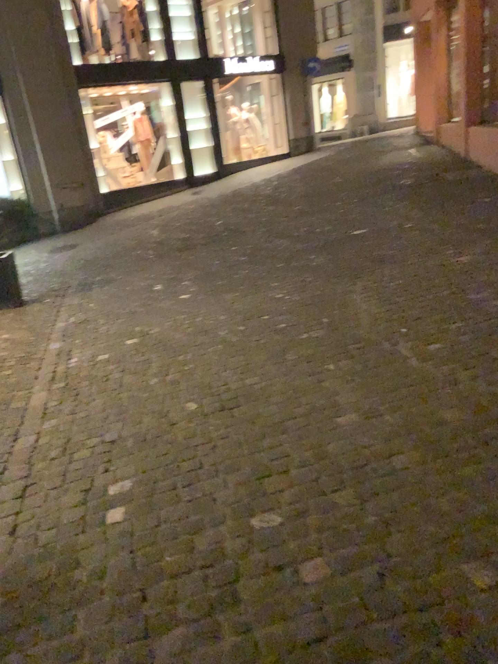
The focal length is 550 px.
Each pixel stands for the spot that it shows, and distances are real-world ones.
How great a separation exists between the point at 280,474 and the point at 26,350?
10.4 feet

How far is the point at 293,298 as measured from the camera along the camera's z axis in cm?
452

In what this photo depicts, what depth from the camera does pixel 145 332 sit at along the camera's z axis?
450cm

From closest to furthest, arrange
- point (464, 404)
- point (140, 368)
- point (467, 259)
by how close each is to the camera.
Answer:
point (464, 404) < point (140, 368) < point (467, 259)

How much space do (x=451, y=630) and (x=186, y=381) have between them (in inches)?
86.3

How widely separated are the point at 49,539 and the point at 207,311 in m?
2.73

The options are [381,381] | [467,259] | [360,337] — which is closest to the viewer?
[381,381]

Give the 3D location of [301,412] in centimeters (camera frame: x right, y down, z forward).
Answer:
(26, 43, 273)

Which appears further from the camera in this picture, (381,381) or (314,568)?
(381,381)

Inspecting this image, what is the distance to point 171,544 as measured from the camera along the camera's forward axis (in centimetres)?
198

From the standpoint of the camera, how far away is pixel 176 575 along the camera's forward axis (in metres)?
1.83

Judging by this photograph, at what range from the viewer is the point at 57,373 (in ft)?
13.1

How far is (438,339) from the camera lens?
3.19 metres

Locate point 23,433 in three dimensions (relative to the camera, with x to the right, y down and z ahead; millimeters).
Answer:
(-1281, 619, 3156)

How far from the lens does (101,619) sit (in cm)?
171

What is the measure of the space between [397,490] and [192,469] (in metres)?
0.88

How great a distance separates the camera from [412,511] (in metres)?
1.91

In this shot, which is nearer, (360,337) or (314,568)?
(314,568)

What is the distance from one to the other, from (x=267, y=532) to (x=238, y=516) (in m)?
0.15

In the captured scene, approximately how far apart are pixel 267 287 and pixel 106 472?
8.97ft

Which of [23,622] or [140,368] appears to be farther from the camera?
[140,368]

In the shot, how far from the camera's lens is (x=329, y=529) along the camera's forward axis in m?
1.91

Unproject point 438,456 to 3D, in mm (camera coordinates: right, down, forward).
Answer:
(747, 517, 2168)
